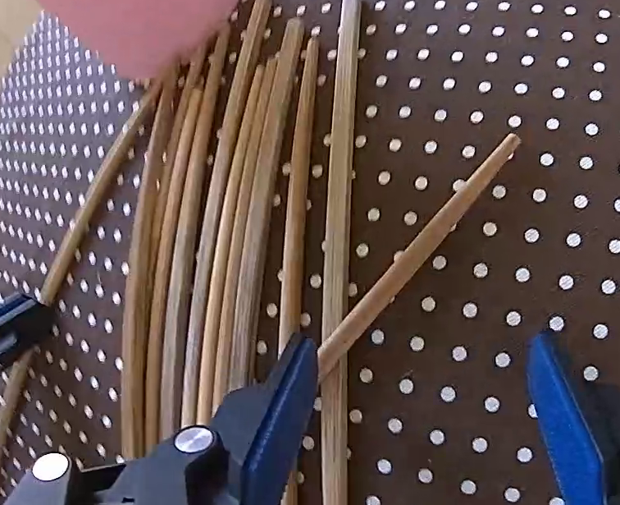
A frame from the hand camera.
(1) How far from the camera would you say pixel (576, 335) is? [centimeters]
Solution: Approx. 11 cm.
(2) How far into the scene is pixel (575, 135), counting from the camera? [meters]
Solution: Approx. 0.12 m.
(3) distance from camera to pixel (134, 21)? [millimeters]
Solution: Approx. 194 mm.
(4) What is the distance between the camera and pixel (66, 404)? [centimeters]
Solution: Approx. 19 cm.
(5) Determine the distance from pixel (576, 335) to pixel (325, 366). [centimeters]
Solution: Approx. 7 cm.
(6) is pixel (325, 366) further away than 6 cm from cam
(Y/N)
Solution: Y.
